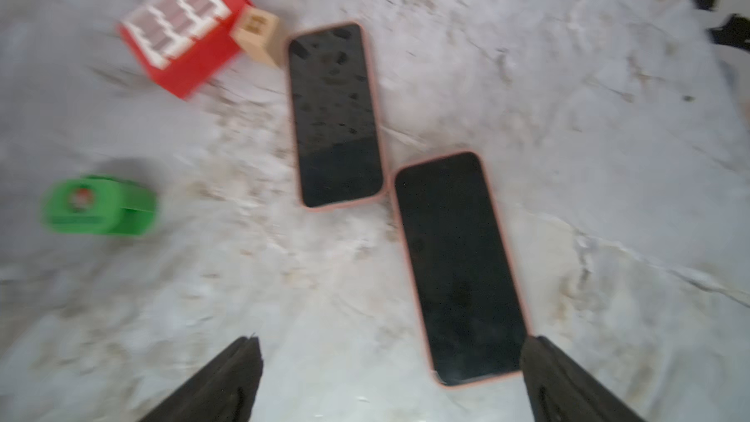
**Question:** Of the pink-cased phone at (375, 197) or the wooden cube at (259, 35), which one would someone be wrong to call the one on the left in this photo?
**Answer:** the pink-cased phone

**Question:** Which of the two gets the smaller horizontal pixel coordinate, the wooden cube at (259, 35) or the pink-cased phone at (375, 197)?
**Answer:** the wooden cube

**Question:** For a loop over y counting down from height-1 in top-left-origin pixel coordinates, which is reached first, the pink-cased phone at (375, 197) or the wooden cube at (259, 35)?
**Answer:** the pink-cased phone

